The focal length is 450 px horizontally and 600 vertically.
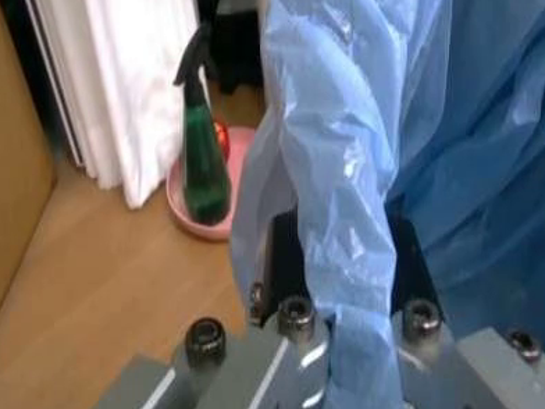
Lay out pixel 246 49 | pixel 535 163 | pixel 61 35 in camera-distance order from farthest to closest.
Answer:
pixel 246 49 > pixel 61 35 > pixel 535 163

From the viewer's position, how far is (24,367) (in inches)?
23.97

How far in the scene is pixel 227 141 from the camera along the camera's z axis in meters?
0.781

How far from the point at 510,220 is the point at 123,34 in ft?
1.959

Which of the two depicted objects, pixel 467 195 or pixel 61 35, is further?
pixel 61 35

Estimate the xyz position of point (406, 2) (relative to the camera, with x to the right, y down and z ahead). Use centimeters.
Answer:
(3.2, -3.5, 10.4)

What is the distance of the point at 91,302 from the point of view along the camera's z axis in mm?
663

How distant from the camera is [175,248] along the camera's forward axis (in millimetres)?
717

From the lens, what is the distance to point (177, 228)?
742 millimetres

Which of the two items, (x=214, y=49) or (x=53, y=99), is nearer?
(x=53, y=99)

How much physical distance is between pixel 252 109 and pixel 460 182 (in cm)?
76.7

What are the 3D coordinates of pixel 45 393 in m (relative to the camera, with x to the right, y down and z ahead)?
(-0.286, 0.178, 0.585)

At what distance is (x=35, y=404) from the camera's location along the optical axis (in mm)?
577

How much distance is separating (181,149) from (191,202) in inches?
4.26

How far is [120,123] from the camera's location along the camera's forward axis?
2.301 ft

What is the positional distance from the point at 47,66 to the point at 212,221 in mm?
313

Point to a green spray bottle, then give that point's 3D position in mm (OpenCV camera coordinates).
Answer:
[203,152], at (-101, -59, 684)

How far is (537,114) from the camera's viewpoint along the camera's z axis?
0.165 m
